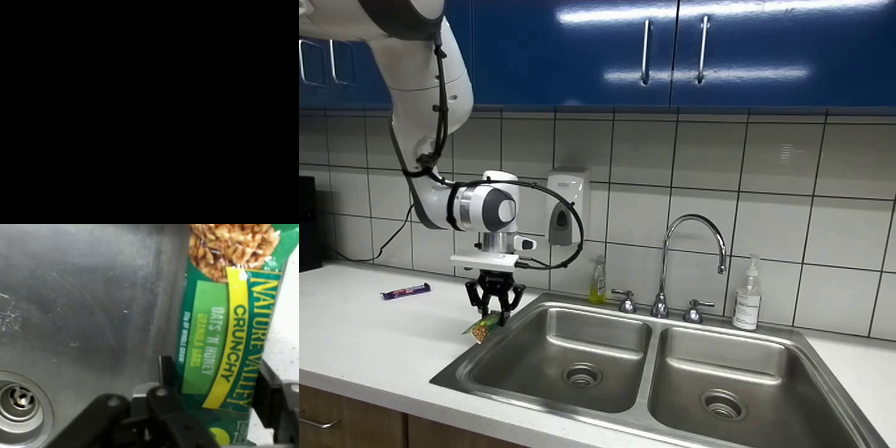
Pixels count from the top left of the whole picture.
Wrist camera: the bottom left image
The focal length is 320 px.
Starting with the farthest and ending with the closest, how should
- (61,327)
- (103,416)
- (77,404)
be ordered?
(77,404) → (61,327) → (103,416)

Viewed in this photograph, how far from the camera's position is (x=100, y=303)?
34.8cm

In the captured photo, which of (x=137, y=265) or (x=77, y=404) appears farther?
(x=77, y=404)

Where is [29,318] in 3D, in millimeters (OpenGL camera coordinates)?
(-131, 19, -353)

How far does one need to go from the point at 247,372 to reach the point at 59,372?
0.898 feet

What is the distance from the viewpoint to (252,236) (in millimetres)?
126

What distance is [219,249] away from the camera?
0.423 feet

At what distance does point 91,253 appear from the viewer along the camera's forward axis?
1.094ft

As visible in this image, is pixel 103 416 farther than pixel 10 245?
No

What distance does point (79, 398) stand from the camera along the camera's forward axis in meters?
0.380

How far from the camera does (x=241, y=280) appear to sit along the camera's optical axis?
13.0cm

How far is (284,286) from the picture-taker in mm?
219

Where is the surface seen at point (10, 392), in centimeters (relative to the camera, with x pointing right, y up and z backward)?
(-17.4, -7.0, -40.3)

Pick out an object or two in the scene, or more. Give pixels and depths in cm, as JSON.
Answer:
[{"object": "glossy green bar", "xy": [232, 316], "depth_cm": 13.4}]

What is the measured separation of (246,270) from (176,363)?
0.165ft

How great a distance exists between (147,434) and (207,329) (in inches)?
1.96

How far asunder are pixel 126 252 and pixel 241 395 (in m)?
0.229

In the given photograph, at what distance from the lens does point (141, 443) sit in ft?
0.398
